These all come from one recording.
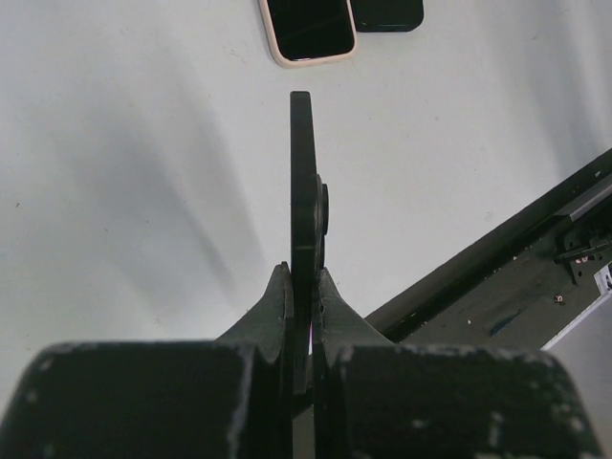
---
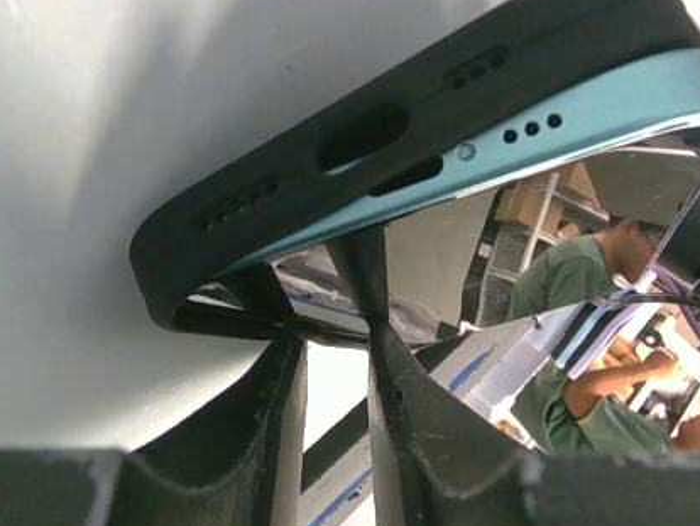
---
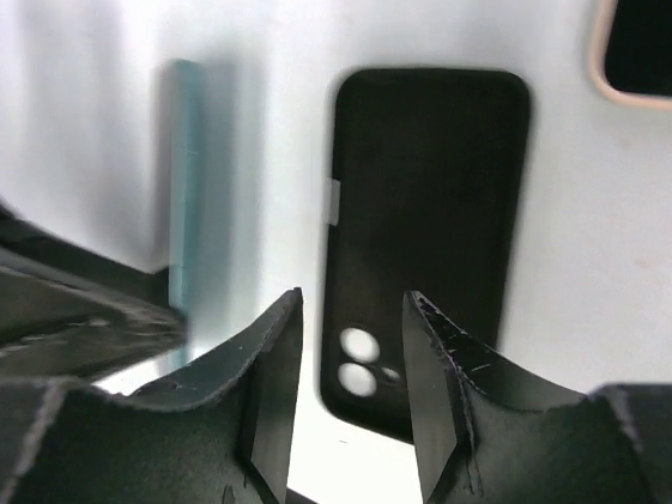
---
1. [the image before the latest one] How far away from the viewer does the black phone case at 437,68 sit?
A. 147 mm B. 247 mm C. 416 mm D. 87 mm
D.
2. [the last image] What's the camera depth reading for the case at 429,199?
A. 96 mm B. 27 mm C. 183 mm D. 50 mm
C.
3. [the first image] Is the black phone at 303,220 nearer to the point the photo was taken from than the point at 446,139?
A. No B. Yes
B.
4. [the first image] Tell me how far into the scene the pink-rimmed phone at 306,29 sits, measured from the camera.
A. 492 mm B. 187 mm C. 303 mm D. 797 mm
C.
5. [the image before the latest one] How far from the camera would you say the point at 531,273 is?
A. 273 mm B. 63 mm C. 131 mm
C.
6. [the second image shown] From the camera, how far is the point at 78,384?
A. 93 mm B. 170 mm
A.
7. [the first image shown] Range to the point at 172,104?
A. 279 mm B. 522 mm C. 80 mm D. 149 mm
A.
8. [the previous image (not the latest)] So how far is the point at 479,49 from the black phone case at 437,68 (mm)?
6 mm
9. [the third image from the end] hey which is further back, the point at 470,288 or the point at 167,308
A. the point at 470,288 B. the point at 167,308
A.
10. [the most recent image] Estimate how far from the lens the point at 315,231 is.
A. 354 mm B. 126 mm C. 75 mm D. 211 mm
D.
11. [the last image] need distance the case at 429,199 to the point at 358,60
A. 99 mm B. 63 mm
B.
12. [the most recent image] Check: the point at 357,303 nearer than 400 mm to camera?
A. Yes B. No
A.
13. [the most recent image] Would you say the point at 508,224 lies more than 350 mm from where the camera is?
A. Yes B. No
B.
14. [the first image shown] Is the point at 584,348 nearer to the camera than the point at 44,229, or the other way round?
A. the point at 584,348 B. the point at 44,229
B.
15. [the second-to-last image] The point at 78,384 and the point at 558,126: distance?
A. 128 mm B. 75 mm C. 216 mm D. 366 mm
B.
